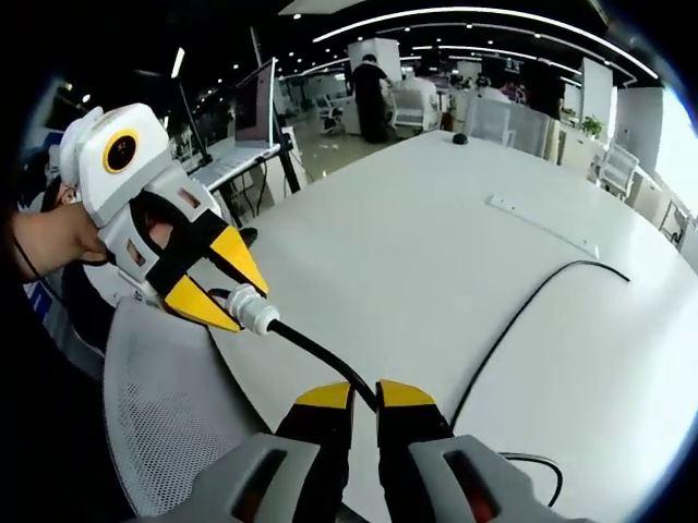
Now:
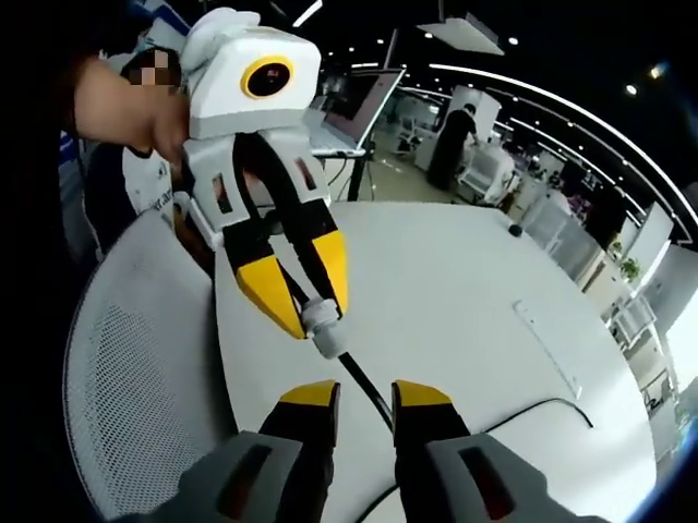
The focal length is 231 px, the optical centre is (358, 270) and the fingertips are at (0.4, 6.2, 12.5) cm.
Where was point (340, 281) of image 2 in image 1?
[248, 264]
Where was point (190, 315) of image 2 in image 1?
[198, 365]
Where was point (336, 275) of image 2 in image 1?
[242, 261]
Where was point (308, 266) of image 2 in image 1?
[223, 267]
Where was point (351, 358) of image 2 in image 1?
[284, 324]
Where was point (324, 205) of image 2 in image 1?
[212, 212]
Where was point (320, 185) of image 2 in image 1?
[202, 199]
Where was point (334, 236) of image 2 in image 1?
[228, 232]
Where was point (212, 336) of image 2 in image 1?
[225, 373]
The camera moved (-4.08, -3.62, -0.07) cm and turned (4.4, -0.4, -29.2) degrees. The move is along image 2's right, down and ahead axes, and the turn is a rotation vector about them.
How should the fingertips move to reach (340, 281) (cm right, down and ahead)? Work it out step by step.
In image 1: (248, 264)
Lens distortion: too large to triangulate
Estimated depth ≈ 13.3 cm
Right of the camera = (x - centre x) × depth / focal length = (340 - 358) × 13.3 / 231 = -1.0 cm
Down from the camera = (y - centre y) × depth / focal length = (281 - 270) × 13.3 / 231 = 0.6 cm
From the fingertips = (right, down, depth) - fingertips = (-1.0, 0.6, 13.3) - (0.4, 6.2, 12.5) = (-1.4, -5.6, 0.8) cm
Is that point where the fingertips would close? no
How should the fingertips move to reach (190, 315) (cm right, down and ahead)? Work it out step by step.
In image 1: (198, 365)
Lens distortion: too large to triangulate
Estimated depth ≈ 25.0 cm
Right of the camera ≈ -22.9 cm
Down from the camera ≈ 6.1 cm
From the fingertips = (right, down, depth) - fingertips = (-22.9, 6.1, 25.0) - (0.4, 6.2, 12.5) = (-23.3, -0.1, 12.5) cm
Is that point where the fingertips would close? no
